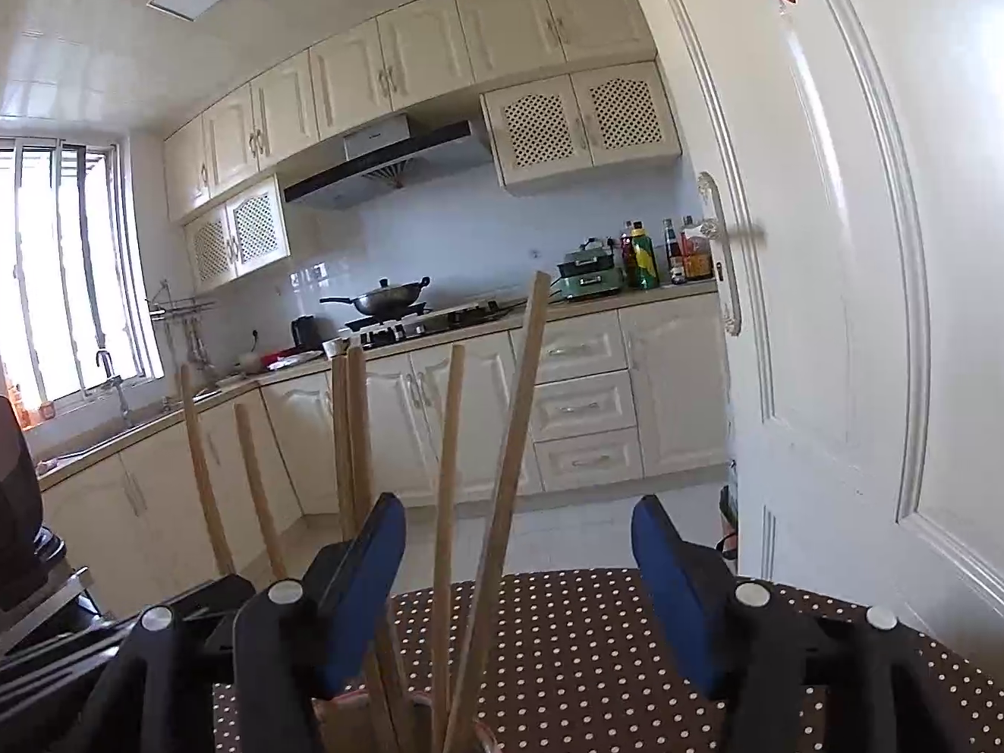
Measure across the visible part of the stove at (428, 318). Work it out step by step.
Physical size ≈ 62.9 cm
Edges: (359, 335), (499, 302)
Apparent size = √((499 − 359)² + (335 − 302)²) = 144 px
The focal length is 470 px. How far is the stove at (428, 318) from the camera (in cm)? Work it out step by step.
Distance from the camera = focal length × physical size ÷ apparent size = 470 × 62.9 ÷ 144 = 205.3 cm
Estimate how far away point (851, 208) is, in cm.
31.9
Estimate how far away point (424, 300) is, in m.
2.18
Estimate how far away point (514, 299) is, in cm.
213.3
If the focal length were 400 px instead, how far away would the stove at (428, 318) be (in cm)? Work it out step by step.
Distance from the camera = focal length × physical size ÷ apparent size = 400 × 62.9 ÷ 144 = 174.7 cm
